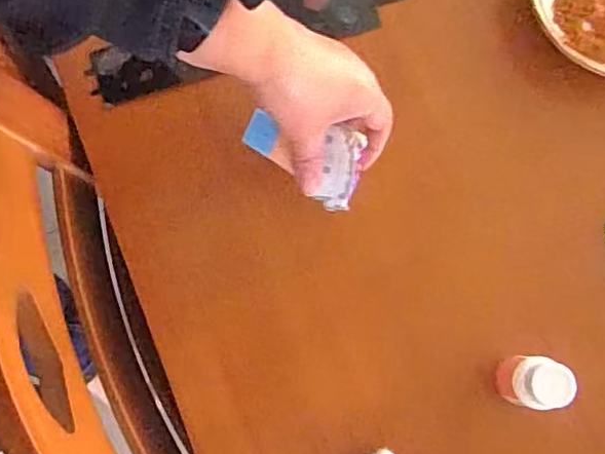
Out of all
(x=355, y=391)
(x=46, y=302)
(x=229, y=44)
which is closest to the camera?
(x=229, y=44)

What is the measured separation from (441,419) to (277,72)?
292mm

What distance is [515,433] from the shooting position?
493 mm

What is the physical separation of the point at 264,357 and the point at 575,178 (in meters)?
0.287

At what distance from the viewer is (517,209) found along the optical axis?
20.68 inches

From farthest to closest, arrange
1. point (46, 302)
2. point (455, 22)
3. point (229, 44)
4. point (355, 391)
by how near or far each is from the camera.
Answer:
1. point (455, 22)
2. point (355, 391)
3. point (46, 302)
4. point (229, 44)

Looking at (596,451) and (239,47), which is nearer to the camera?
(239,47)

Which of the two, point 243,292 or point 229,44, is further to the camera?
point 243,292

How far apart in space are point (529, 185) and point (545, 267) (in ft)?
0.221

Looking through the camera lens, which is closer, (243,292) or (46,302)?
(46,302)

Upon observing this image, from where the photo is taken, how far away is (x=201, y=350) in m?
0.488

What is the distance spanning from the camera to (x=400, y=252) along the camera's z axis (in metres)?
0.518

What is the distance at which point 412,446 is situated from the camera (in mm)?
486

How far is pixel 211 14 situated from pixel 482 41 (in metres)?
0.280

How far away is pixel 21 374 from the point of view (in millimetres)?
361

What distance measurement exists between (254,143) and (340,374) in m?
0.192

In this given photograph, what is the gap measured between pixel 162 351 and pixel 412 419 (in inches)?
7.88

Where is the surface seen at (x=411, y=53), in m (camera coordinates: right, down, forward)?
(0.092, -0.147, 0.546)

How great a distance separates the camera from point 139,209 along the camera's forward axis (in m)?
0.501

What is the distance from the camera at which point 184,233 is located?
50.1 centimetres

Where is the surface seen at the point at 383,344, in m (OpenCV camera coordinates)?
(0.064, 0.093, 0.505)

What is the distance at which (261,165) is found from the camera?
0.497m

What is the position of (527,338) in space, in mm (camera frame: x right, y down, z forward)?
(176, 88, 509)
